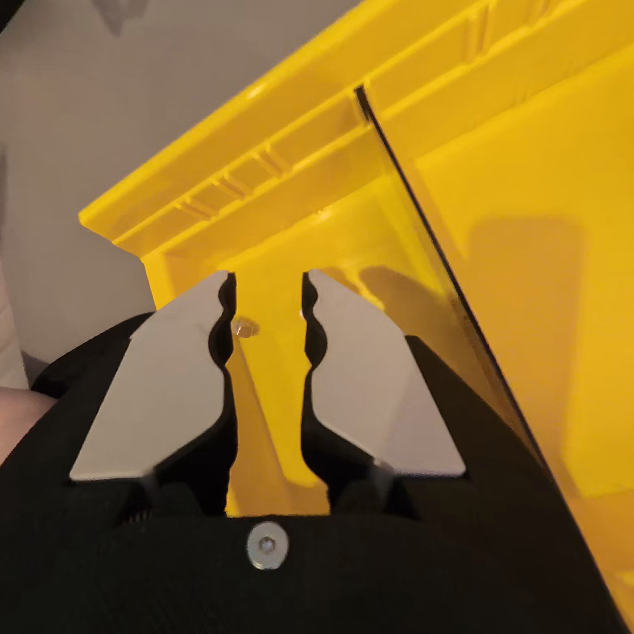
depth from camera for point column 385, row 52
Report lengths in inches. 5
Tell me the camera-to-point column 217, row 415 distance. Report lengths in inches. 3
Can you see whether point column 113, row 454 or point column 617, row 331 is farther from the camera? point column 617, row 331
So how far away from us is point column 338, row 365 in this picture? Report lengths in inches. 3
